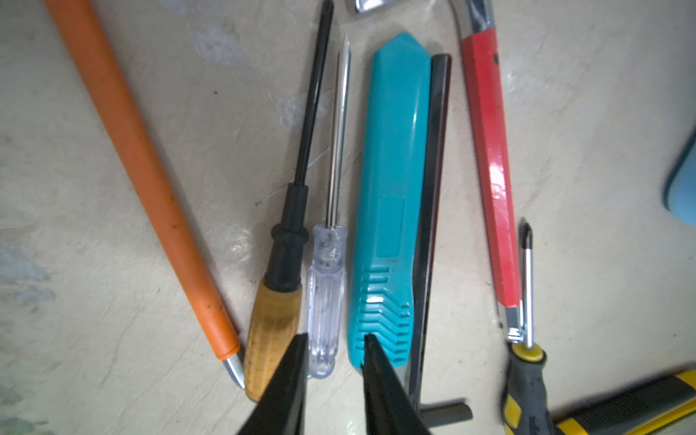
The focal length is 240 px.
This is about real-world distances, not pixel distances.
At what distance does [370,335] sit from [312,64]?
0.100m

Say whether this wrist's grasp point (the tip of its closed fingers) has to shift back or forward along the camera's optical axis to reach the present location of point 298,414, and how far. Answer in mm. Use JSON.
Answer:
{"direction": "back", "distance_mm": 17}

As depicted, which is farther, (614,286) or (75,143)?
(614,286)

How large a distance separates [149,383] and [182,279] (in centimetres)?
7.0

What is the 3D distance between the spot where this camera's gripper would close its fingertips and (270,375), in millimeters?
35

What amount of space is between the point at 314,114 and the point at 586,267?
18.0 cm

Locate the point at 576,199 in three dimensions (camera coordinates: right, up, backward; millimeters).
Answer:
(130, 6, -130)

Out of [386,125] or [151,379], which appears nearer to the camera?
[386,125]

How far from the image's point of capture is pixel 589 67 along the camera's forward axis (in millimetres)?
111

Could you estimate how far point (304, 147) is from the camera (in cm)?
9.9

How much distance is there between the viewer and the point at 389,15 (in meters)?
0.094

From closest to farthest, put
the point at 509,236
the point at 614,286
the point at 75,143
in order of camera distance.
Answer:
the point at 75,143 → the point at 509,236 → the point at 614,286

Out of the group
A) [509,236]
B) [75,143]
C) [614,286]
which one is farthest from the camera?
[614,286]

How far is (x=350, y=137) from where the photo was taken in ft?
0.346

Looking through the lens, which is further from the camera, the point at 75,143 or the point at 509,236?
the point at 509,236

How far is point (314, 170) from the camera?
0.107m

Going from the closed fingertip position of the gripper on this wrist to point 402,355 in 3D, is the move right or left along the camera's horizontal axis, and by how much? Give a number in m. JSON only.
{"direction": "right", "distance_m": 0.036}

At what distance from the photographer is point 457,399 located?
0.163 m

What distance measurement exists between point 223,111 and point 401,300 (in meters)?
0.110

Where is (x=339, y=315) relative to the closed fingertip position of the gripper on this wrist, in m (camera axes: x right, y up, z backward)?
(0.003, 0.003, -0.024)

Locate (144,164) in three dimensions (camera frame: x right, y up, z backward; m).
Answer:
(-0.070, 0.016, -0.089)

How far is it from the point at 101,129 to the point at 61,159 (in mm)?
20

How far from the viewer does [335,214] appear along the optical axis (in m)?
0.110

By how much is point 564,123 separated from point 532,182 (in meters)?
0.029

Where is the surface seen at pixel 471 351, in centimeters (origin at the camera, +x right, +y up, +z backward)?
(8.6, -8.3, -15.2)

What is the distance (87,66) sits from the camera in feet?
0.257

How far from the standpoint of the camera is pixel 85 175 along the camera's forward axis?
0.096 m
